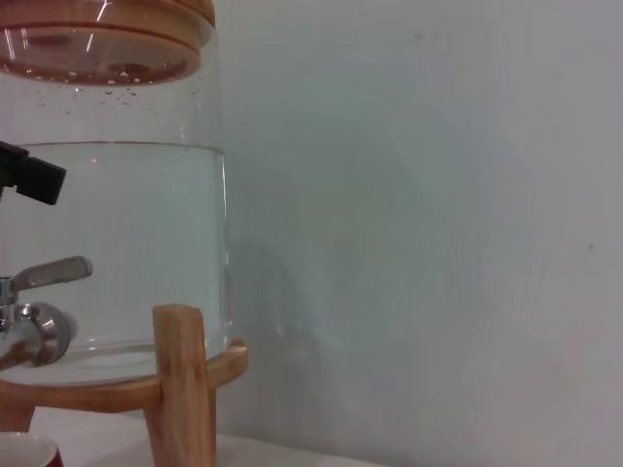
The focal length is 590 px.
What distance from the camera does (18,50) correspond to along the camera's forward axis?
1.024 feet

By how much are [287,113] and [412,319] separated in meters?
0.19

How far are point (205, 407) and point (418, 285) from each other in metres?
0.19

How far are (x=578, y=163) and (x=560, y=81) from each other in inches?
2.09

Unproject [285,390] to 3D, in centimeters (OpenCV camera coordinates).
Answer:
(-2.7, 13.0, 49.6)

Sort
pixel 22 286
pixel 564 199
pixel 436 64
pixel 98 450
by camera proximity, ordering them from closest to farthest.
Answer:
pixel 22 286
pixel 564 199
pixel 436 64
pixel 98 450

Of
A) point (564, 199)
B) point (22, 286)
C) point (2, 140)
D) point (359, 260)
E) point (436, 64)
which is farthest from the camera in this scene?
point (359, 260)

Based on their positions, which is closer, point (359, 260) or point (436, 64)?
point (436, 64)

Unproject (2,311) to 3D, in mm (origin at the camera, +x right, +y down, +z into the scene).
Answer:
(-154, 37, 290)

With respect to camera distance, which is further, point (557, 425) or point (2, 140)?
point (557, 425)

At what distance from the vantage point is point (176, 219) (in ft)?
1.12

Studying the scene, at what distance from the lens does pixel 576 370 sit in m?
0.38

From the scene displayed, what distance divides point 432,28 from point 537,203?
0.14m

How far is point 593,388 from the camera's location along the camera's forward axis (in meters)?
0.38

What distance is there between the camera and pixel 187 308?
1.016ft

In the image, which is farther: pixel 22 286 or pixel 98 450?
pixel 98 450

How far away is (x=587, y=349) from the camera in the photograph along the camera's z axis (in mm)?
376

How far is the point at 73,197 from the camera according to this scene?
31.7 cm

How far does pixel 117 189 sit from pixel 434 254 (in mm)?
220

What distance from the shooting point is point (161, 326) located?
315 mm

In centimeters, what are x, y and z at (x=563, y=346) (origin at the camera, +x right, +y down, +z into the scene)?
(15.8, 7.1, 38.3)

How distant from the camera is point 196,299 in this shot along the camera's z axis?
344 mm

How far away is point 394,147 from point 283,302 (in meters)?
0.16
